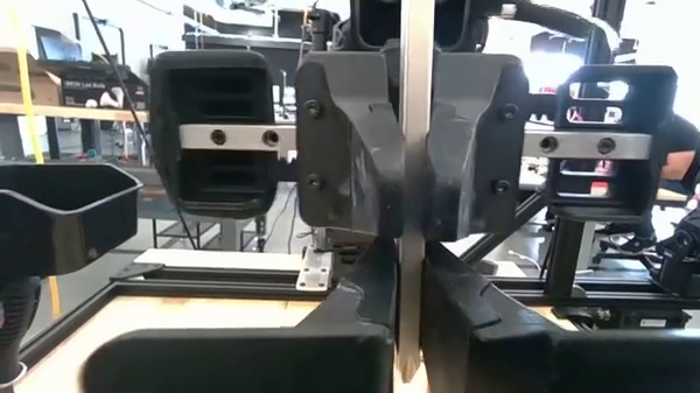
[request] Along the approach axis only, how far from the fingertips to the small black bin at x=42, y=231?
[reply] Around 3.7 in forward.
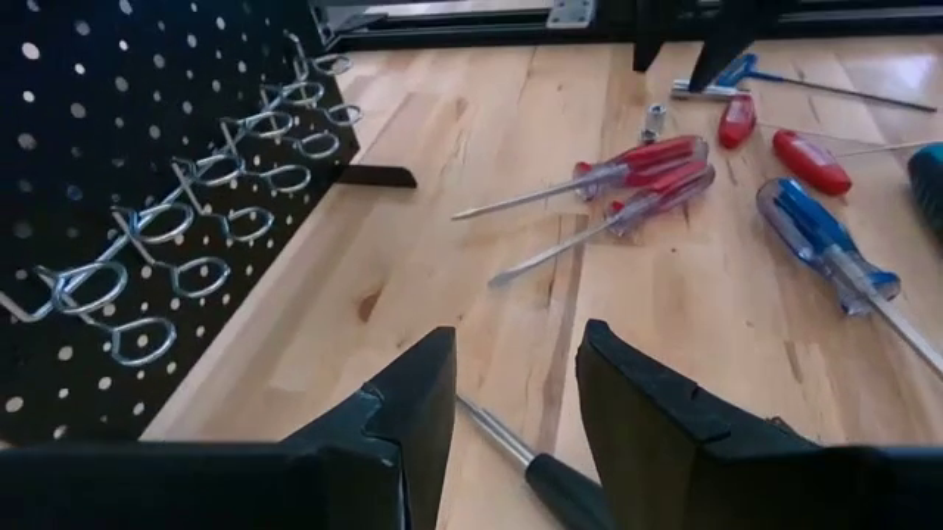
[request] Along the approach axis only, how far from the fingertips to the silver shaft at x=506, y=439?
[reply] Around 4.2 in forward.
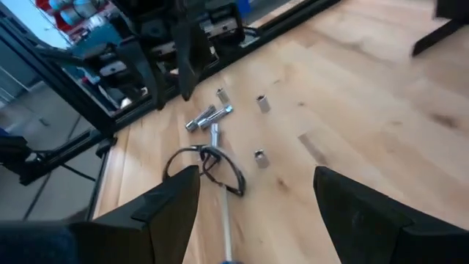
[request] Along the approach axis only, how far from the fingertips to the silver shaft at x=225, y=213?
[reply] Around 5.7 in forward.
